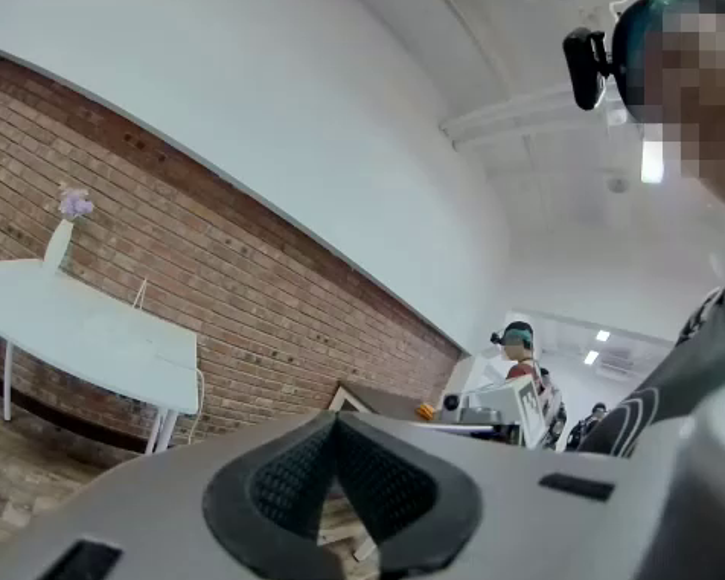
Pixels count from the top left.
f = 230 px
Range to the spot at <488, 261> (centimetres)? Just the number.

236

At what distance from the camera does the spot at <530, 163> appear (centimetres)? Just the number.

181

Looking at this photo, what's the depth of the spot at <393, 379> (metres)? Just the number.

1.84

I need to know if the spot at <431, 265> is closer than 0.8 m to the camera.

no

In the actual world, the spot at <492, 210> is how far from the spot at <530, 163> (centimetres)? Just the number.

63

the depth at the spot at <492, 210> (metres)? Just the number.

2.32

